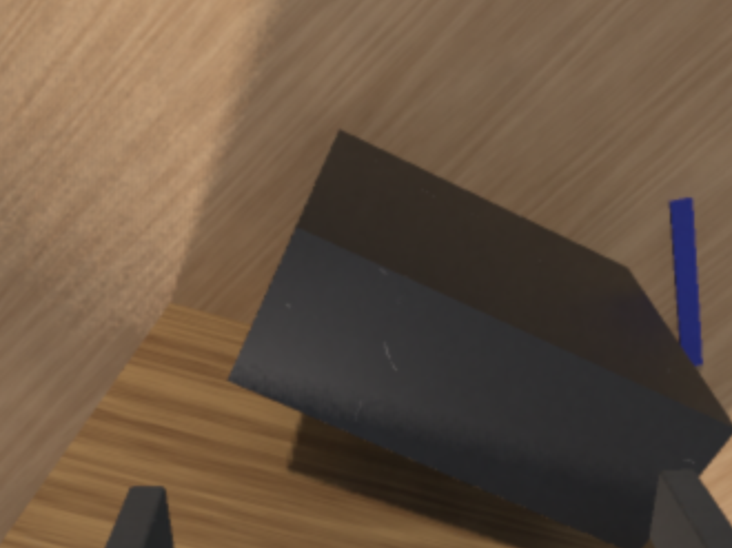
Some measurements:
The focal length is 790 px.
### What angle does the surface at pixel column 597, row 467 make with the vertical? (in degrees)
90

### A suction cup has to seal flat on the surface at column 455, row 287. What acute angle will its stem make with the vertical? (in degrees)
89

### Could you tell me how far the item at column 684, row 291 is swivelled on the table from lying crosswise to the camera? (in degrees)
77

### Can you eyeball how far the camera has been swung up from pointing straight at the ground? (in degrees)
22

